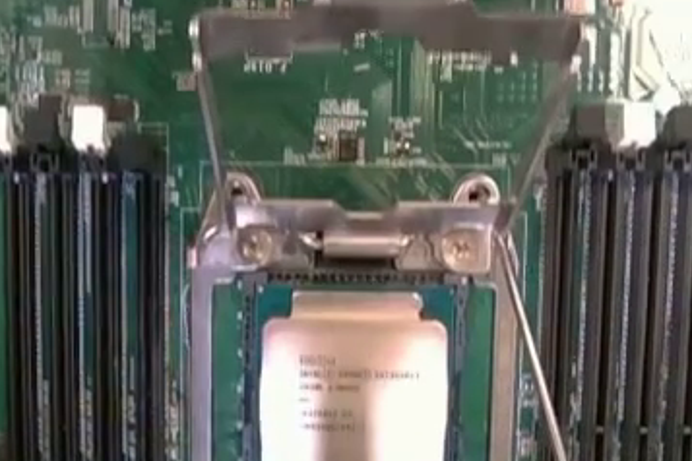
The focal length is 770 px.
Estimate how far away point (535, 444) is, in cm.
17.9
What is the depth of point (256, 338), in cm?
17.5
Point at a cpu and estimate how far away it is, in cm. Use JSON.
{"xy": [353, 401], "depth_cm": 17.4}
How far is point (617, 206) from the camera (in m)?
0.17
